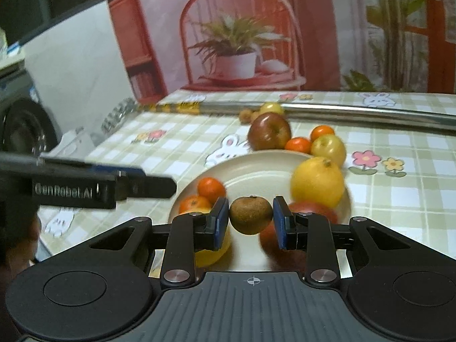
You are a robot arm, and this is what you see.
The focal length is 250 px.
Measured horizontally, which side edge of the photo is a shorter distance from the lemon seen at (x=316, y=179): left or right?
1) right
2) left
1
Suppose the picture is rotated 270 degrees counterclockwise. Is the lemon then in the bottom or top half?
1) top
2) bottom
2
